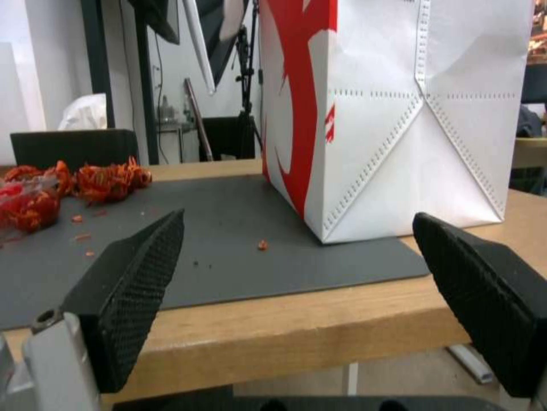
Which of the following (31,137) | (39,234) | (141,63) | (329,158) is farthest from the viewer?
(141,63)

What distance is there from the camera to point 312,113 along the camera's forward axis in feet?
0.784

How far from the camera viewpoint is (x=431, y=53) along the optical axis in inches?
8.83

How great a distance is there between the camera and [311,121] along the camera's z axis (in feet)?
0.793

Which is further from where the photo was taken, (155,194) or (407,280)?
(155,194)

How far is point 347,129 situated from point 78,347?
0.664ft

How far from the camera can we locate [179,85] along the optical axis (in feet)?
8.925

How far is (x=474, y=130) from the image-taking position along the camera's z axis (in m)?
0.240

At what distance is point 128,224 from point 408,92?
30.5 cm

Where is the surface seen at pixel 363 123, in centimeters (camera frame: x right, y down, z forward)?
(7.2, -5.0, 22.4)

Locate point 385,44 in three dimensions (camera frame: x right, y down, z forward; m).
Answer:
(0.088, -0.096, 0.217)

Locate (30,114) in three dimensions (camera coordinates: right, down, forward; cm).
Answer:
(-59.9, -17.0, 67.8)

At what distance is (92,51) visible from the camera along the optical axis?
0.813 metres

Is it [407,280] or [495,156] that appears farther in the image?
[495,156]

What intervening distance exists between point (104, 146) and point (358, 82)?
64.0cm

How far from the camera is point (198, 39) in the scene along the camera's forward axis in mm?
1165

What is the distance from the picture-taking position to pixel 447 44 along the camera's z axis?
22.4 cm

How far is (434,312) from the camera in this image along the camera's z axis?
0.161 m

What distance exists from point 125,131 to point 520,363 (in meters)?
0.750

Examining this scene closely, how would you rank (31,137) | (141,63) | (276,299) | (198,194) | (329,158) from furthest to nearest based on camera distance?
(141,63)
(31,137)
(198,194)
(329,158)
(276,299)

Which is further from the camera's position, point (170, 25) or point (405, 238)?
point (170, 25)

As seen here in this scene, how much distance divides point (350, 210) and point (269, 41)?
0.622 ft

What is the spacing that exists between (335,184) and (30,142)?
2.347 feet
